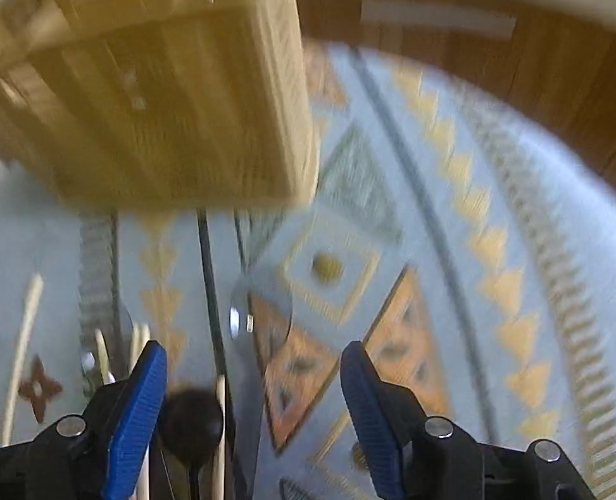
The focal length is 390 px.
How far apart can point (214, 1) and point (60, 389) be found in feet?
0.727

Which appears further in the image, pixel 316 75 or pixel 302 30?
pixel 302 30

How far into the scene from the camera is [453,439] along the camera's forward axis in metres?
0.074

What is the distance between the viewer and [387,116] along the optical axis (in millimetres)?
248

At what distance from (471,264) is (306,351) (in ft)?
0.341

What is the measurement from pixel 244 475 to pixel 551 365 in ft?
0.577

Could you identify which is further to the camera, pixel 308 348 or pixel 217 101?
pixel 308 348

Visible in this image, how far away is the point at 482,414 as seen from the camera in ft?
0.575

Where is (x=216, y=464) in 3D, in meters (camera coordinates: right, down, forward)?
(-0.044, 0.109, 0.173)

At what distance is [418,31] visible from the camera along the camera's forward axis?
1.024 feet

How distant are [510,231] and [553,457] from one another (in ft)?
0.562

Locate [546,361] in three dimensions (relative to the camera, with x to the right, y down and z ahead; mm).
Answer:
(135, 60, 182)

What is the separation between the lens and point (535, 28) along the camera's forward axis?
281 mm

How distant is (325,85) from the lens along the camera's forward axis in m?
0.262

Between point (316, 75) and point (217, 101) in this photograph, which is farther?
point (316, 75)

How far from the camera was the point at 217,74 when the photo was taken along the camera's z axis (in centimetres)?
13.7

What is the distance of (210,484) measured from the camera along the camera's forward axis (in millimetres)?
168
